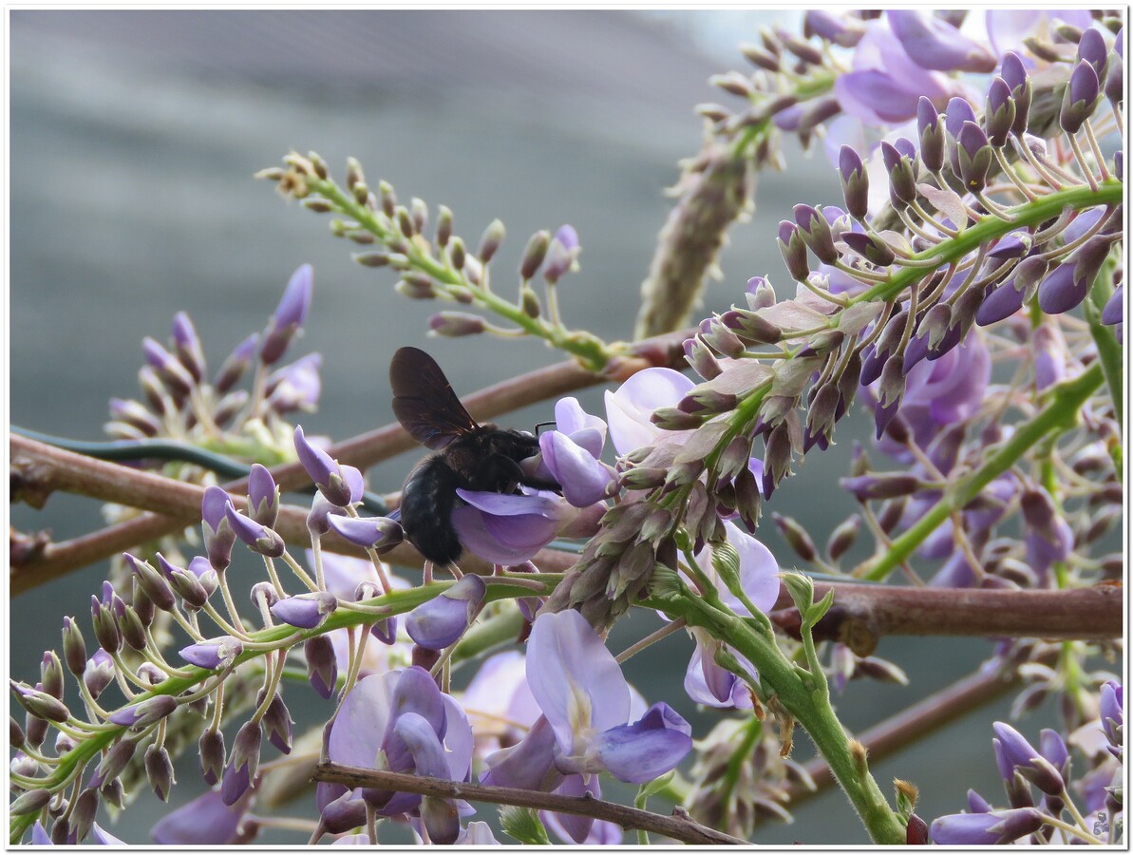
> How far is the green wire seen at column 168, row 452 away from the brown woody branch seen at column 843, row 618, in centimeters?
11.0
> Depth of the thin twig seen at column 346, row 454 from the viewer, in centimeters?
27.5
> How far back from the lens is the green wire, in centimeters?
25.4
> Quick one: depth of the brown woody branch seen at column 843, row 618, in centimeters?
22.3
